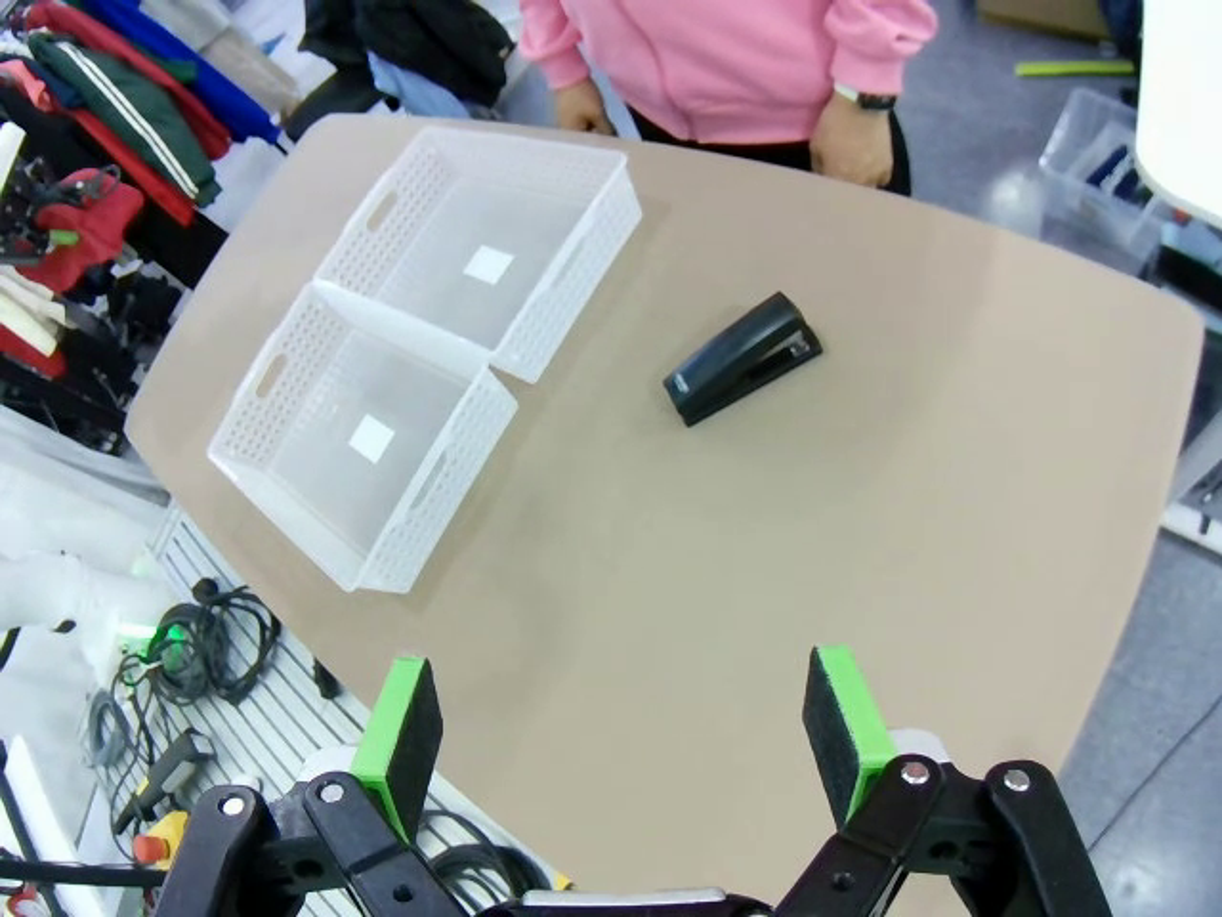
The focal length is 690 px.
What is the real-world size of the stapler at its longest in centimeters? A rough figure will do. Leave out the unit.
11
